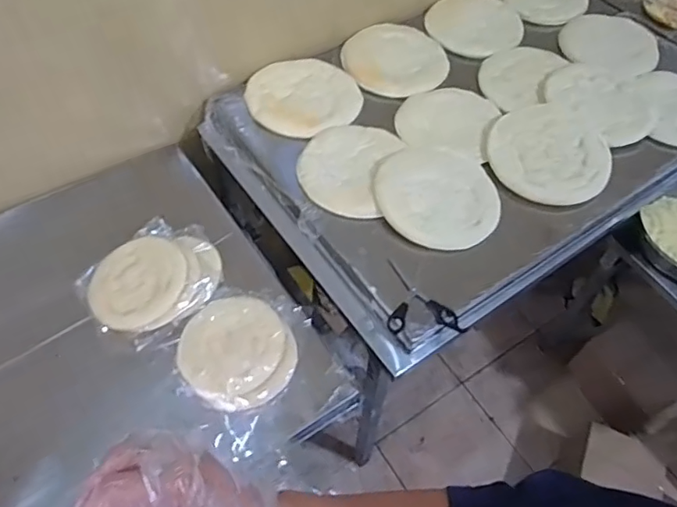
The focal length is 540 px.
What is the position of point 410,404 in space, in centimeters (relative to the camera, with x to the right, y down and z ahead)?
(20.0, 42.1, 151.4)

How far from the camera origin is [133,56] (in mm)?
904

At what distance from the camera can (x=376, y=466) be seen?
141.5cm

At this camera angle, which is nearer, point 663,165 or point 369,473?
point 663,165

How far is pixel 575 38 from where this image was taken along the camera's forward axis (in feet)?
3.787

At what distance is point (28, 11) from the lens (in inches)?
30.15

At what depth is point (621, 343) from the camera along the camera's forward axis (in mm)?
1433

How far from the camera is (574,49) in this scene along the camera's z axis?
1153 millimetres

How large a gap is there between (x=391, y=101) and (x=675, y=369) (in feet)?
3.829

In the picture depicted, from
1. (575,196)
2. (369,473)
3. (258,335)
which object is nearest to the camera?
(258,335)

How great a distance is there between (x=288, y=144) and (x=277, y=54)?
0.212 metres

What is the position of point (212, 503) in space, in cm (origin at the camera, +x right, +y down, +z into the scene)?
(-7.9, 15.7, 34.4)

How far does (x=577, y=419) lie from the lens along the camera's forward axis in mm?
1489

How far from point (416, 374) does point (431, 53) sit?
34.05 inches

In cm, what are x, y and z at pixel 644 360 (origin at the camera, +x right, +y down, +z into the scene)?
(81.1, 28.5, 142.7)

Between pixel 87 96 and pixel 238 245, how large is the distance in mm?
344

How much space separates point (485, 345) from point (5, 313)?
1.190m

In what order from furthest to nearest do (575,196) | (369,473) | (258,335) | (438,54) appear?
(369,473)
(438,54)
(575,196)
(258,335)

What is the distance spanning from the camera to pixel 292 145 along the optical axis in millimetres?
976

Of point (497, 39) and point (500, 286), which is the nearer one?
point (500, 286)

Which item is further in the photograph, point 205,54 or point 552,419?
point 552,419

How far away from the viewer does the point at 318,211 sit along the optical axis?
2.826 feet

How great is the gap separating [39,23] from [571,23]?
3.361 feet
